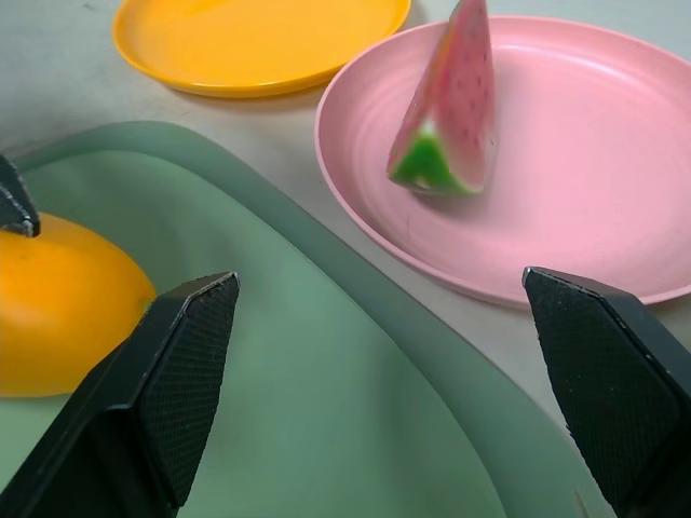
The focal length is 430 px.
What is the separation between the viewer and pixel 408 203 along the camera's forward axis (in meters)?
0.20

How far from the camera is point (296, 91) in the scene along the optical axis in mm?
257

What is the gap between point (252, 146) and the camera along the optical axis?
0.23 metres

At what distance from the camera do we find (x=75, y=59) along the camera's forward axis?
0.996 feet

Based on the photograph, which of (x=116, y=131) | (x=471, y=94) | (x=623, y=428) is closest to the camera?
(x=623, y=428)

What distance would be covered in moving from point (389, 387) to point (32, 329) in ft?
0.37

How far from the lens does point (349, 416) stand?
0.15 m

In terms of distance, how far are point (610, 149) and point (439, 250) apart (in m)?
0.11

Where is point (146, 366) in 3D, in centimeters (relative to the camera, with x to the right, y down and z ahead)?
(-2.8, 1.6, 6.2)

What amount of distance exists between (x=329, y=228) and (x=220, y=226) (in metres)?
0.05

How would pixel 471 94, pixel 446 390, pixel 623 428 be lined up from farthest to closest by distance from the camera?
pixel 471 94, pixel 446 390, pixel 623 428

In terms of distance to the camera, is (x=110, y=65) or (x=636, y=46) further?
(x=110, y=65)

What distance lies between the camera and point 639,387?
0.06 meters

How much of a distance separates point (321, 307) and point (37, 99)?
25.1 centimetres

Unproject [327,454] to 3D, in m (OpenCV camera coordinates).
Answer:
(-0.004, 0.064, 0.138)

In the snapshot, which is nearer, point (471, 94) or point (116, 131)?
point (471, 94)

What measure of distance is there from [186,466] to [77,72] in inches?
12.48

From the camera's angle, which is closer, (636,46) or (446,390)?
(446,390)

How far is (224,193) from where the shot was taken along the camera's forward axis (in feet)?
0.71

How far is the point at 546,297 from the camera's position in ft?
0.31

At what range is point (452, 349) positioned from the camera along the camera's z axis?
0.16 meters

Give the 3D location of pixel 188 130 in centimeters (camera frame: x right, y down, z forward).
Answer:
(-8.8, -7.5, 24.6)

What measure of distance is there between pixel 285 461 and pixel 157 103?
0.23 meters
